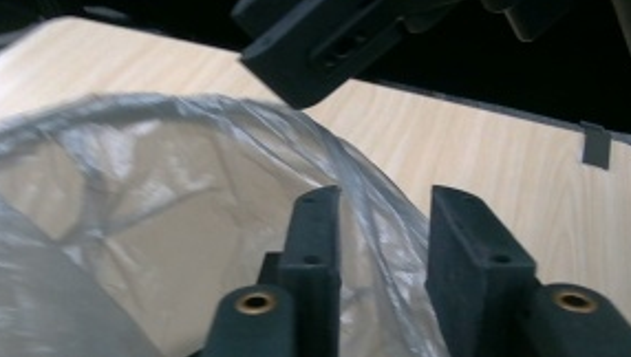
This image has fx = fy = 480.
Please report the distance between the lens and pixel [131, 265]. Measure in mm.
Pixel [131, 265] sits about 162 mm away.
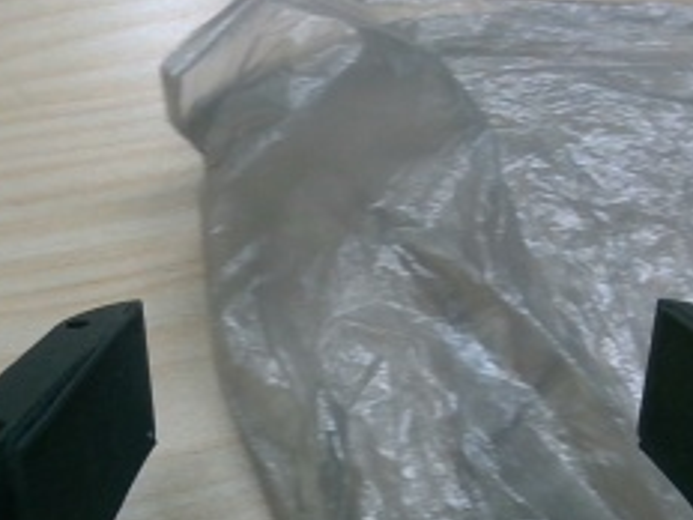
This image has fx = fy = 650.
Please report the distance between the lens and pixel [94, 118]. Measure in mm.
Pixel [94, 118] sits about 166 mm away.
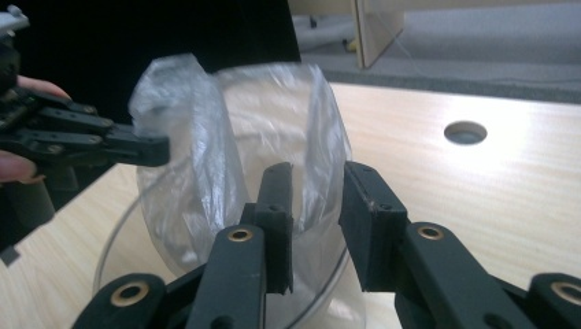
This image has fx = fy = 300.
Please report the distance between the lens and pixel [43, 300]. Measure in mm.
Pixel [43, 300] sits about 389 mm away.
